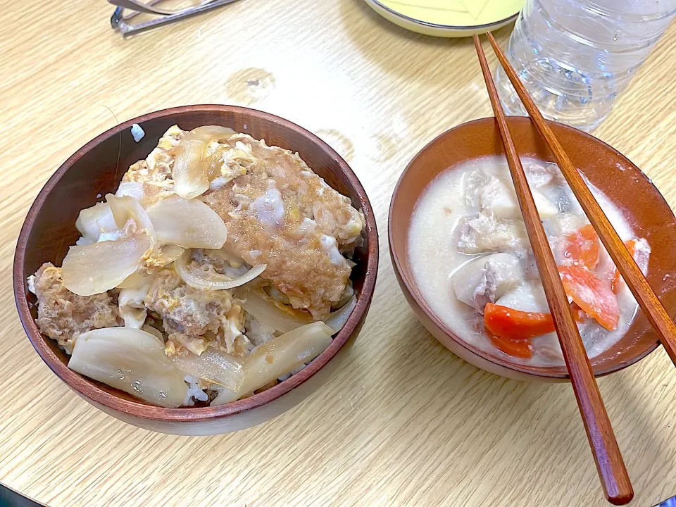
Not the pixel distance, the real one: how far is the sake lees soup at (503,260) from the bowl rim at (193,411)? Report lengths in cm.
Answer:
14.9 cm
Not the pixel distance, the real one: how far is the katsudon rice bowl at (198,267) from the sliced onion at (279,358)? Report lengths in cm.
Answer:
4.8 cm
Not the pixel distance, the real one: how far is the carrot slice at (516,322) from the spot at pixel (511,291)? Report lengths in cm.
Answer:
1.9 cm
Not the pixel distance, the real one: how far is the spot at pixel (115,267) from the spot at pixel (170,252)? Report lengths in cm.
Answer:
2.2 cm
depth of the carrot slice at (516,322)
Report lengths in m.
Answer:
0.315 m
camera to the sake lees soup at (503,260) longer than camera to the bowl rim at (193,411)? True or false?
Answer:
true
